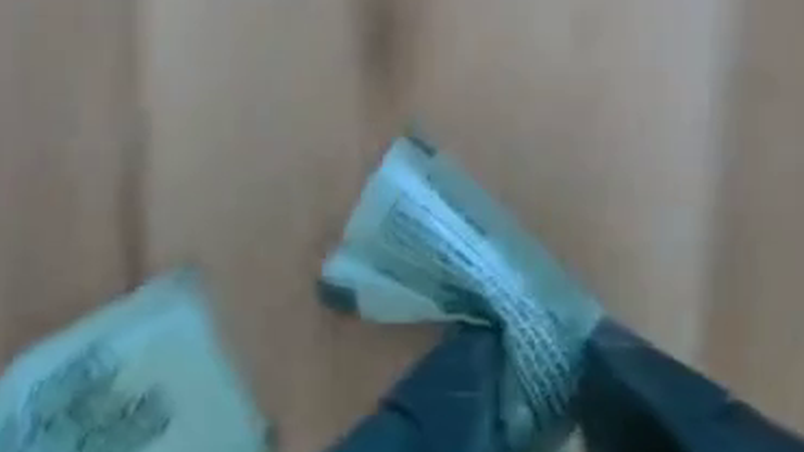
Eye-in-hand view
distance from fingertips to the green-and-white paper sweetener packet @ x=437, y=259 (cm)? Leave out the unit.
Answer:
3
